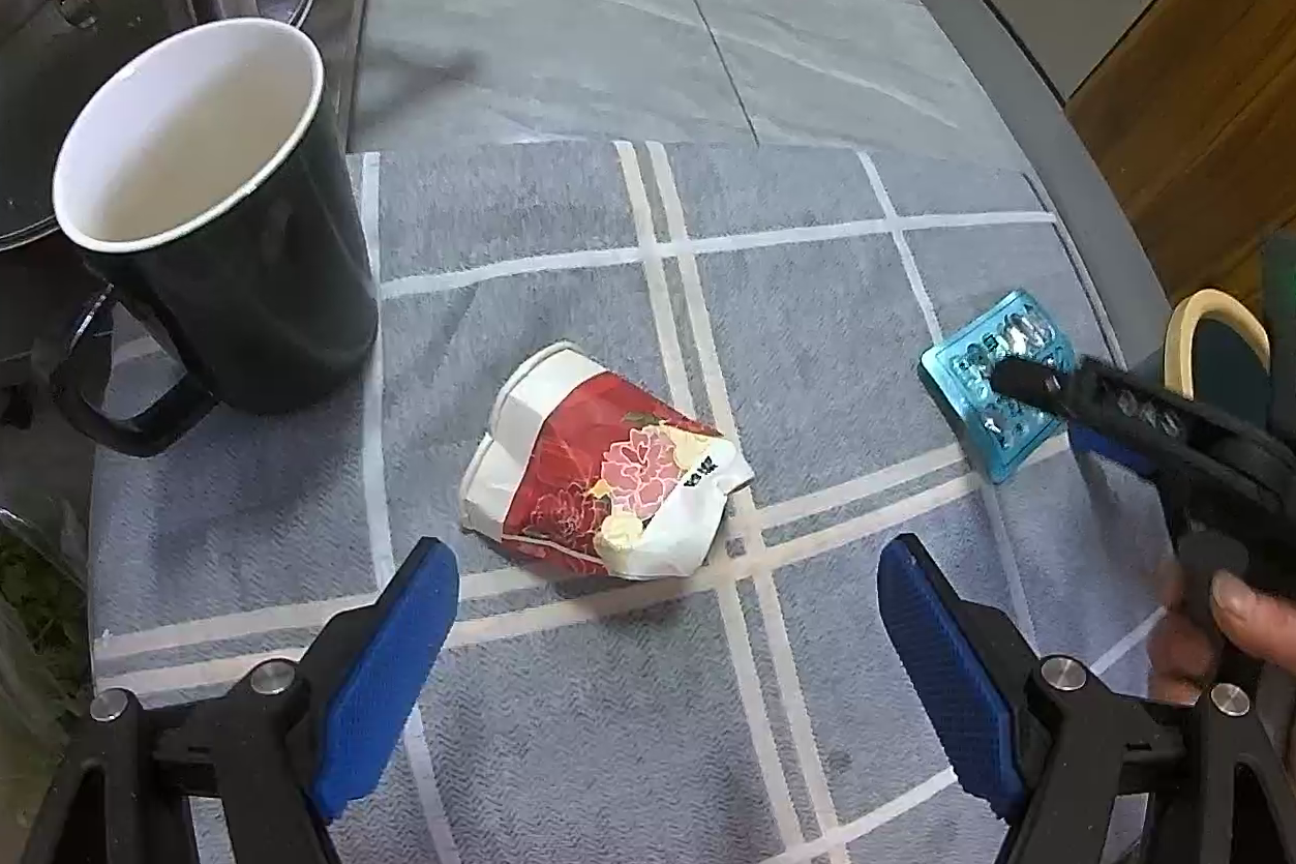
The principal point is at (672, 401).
Question: Assuming the axes x right, y down, z forward, what is the location of the teal blister pack in metres relative to the camera?
Answer: [0.153, 0.019, 0.265]

Question: Report the vector from the camera to the crushed paper cup as three numbers in metres, with axes x right, y down, z forward.
Answer: [-0.024, 0.025, 0.187]

Question: From the gripper camera's point of view, where exactly is the black mug? Please answer with x, y, z in metres using the axes x right, y down, z forward.
Answer: [-0.142, -0.064, 0.147]

